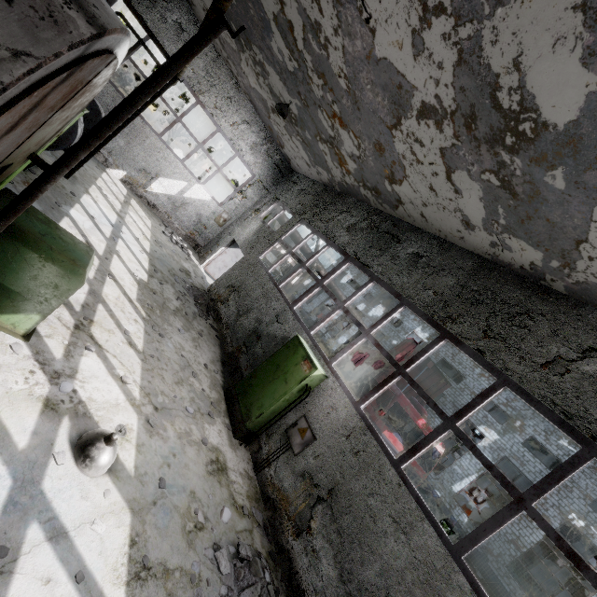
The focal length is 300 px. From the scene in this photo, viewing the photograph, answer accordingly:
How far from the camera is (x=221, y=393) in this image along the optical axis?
25.3 ft

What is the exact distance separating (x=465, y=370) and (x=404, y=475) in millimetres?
26985

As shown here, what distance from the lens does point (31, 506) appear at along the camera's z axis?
9.61 feet

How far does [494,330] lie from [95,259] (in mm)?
8774

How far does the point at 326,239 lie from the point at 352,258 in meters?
1.79

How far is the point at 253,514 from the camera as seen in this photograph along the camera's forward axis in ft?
18.1

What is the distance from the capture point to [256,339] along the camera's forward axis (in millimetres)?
9227

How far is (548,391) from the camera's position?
15.2ft

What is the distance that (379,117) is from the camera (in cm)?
629

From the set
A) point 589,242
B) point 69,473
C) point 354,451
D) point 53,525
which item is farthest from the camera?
point 354,451

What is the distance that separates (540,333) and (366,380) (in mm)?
11411

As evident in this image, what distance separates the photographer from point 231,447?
6.43 m

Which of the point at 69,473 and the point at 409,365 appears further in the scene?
the point at 409,365

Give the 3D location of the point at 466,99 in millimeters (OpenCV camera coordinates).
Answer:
(2397, -2836, 4250)

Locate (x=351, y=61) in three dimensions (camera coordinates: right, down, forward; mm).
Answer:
(1022, -4604, 5789)

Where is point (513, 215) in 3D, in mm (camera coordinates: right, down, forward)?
(3644, -1399, 5059)

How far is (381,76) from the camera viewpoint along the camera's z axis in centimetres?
540

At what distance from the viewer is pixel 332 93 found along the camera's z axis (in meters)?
7.21

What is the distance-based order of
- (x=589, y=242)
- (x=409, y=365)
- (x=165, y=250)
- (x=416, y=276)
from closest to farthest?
(x=589, y=242), (x=409, y=365), (x=416, y=276), (x=165, y=250)

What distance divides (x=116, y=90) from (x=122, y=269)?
9050mm

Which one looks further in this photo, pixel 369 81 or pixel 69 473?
pixel 369 81

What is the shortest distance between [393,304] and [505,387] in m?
32.9

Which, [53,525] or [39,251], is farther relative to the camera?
[39,251]
